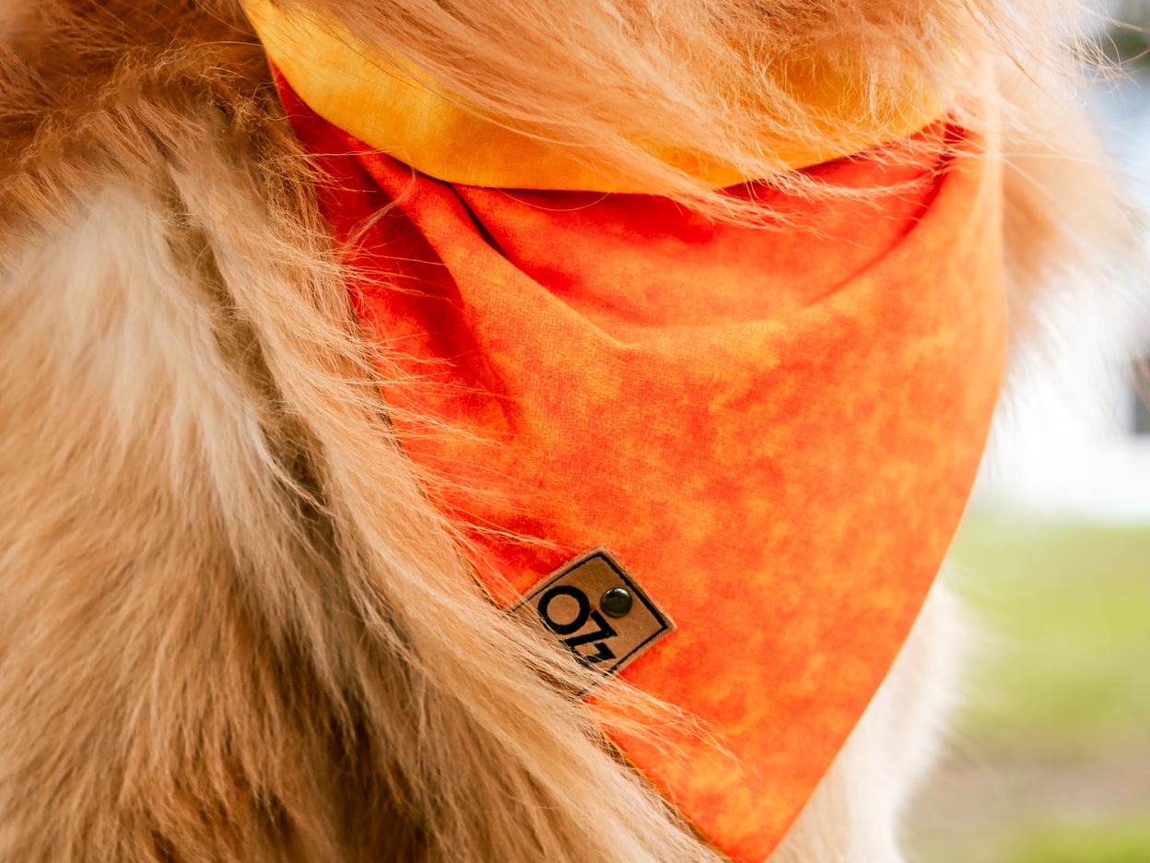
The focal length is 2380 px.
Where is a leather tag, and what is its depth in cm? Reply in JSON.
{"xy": [596, 613], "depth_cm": 62.2}
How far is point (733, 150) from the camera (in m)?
0.646
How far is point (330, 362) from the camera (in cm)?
60.8
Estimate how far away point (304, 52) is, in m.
0.607
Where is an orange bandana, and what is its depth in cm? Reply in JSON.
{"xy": [693, 433], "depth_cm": 63.1}
